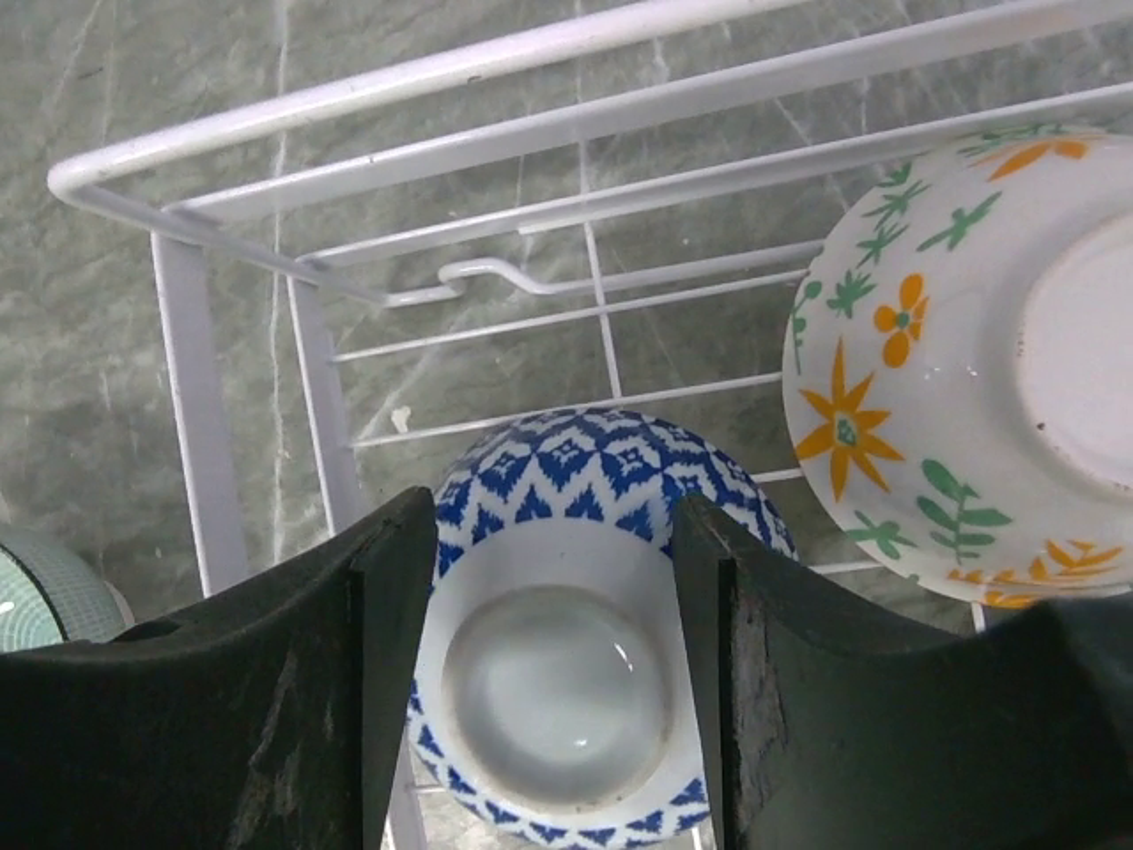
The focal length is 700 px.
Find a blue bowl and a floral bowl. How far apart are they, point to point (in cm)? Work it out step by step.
Blue bowl: at (593, 468), depth ≈ 15.7 cm
Floral bowl: at (921, 319), depth ≈ 14.2 cm
Gap across the image ≈ 7.4 cm
Depth gap = 15.7 - 14.2 = 1.5 cm
Distance = √(gap across the image² + depth gap²) = √(7.4² + 1.5²) = 7.6 cm
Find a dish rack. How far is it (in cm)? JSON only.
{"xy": [192, 392], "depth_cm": 14.9}
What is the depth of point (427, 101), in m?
0.250
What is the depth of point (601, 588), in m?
0.145
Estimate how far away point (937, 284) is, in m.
0.141
